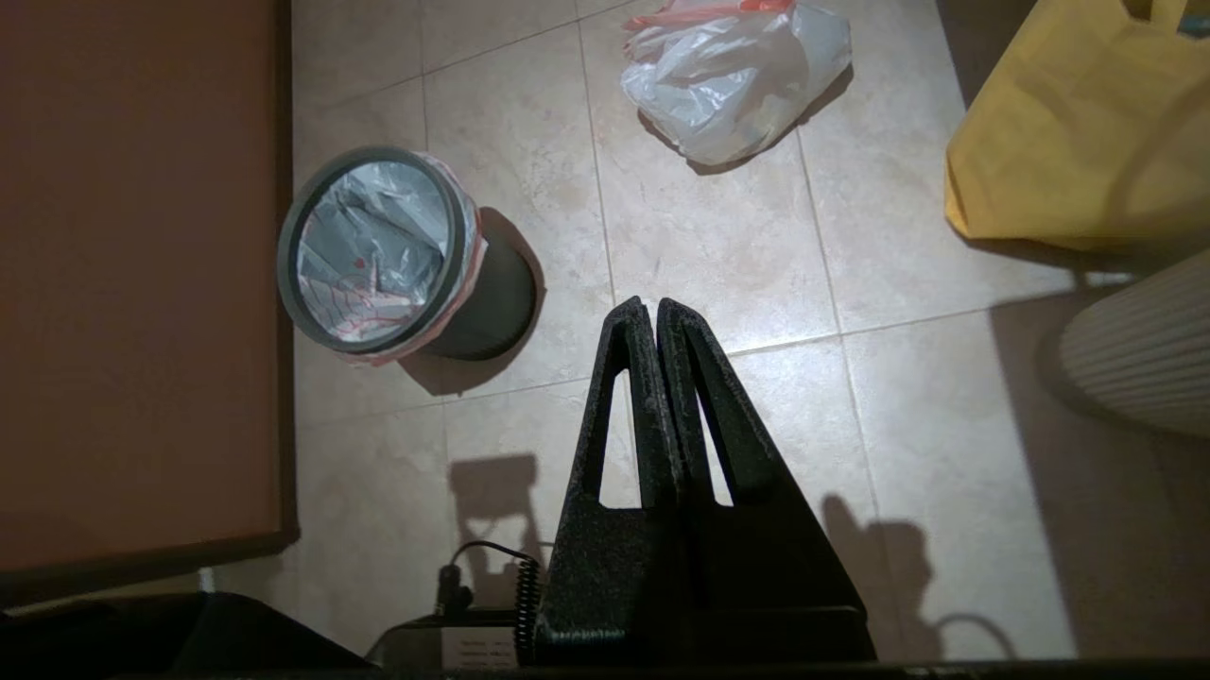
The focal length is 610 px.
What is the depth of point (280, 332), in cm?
108.7
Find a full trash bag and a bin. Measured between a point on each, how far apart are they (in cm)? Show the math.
Full trash bag: pixel (733, 76), depth ≈ 72.0 cm
Bin: pixel (491, 302), depth ≈ 83.0 cm
Offset in the image plane ≈ 40.6 cm
Depth offset = 83.0 - 72.0 = 11.0 cm
Straight-line distance = sqrt(offset in the image plane^2 + depth offset^2) = sqrt(40.6^2 + 11.0^2) = 42.1 cm
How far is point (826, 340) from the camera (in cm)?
79.7
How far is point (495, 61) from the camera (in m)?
1.08
